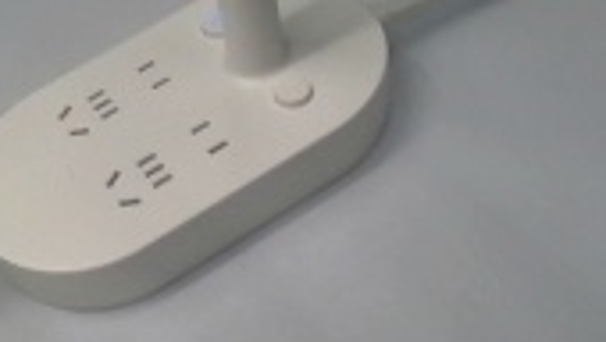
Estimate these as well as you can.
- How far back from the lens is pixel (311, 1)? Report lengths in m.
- That's 0.336 m.
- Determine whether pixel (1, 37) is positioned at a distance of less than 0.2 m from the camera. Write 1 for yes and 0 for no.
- 0
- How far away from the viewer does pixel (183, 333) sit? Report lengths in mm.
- 277 mm from the camera.
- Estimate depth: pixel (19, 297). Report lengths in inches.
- 11.5 in.
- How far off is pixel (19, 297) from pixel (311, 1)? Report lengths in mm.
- Roughly 172 mm in a straight line.
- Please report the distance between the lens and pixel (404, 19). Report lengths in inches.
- It's about 14.5 in away.
